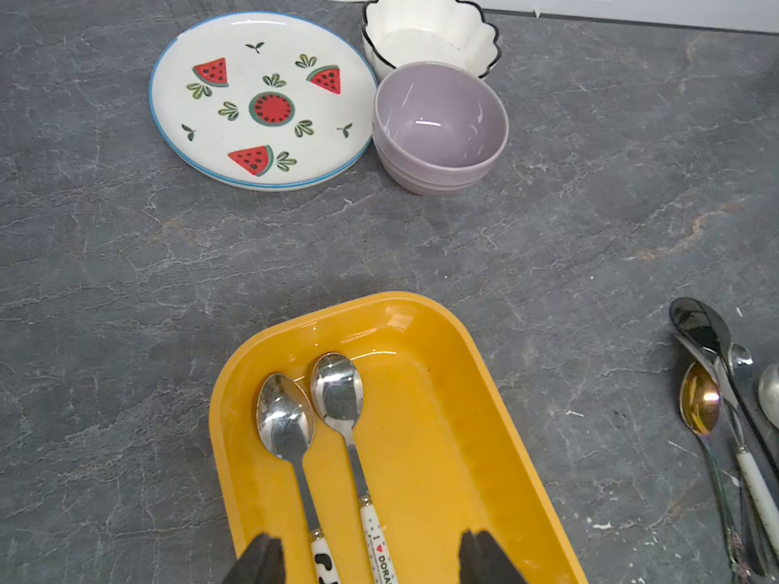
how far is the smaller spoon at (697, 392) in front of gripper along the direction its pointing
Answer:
About 21.6 cm.
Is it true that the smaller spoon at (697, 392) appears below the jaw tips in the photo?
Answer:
No.
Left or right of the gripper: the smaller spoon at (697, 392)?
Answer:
For the smaller spoon at (697, 392), it's right.
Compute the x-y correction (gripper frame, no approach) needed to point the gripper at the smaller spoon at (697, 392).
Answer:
Move the gripper 25.9 cm to the right and 12.6 cm down.
